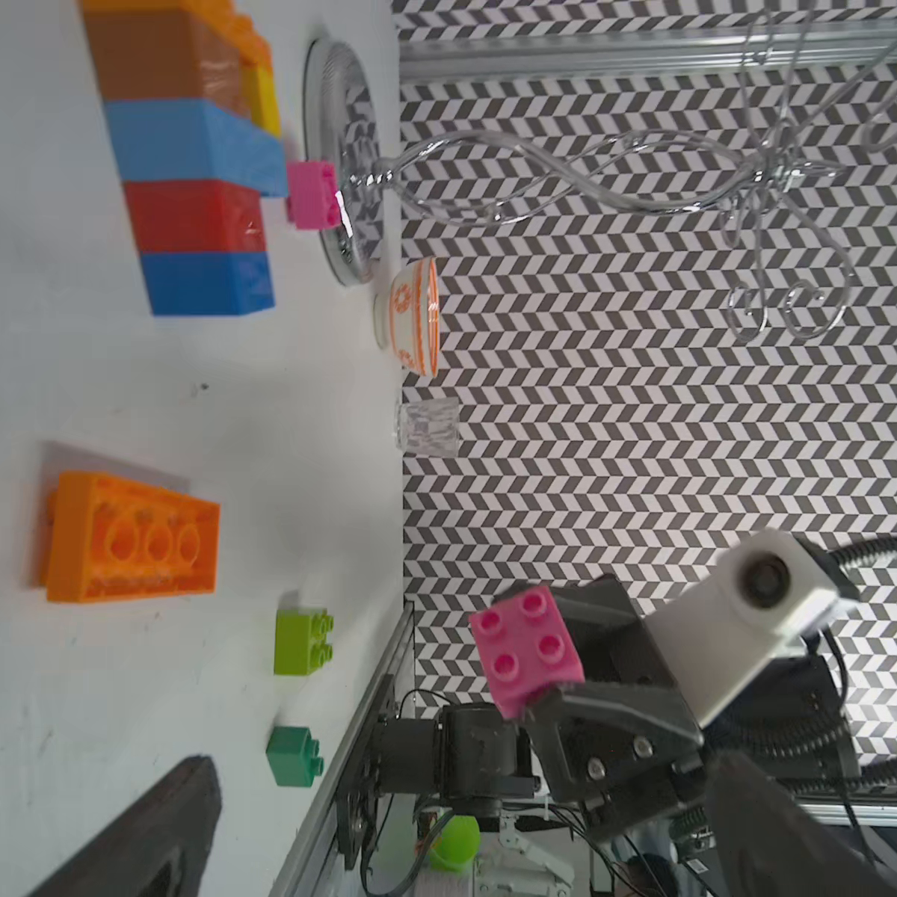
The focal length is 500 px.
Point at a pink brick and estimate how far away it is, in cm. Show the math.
Position in the image: (521, 633)
Opposite edges: (484, 669), (569, 634)
Apparent size = √((569 − 484)² + (669 − 634)²) = 92 px
Actual size ≈ 3.1 cm
Distance = focal length × actual size / apparent size = 500 × 3.1 / 92 = 16.8 cm
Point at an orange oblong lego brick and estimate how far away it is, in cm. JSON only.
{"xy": [132, 537], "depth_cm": 15.0}
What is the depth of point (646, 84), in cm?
70.4
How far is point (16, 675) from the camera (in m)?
0.12
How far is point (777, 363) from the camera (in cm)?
71.2
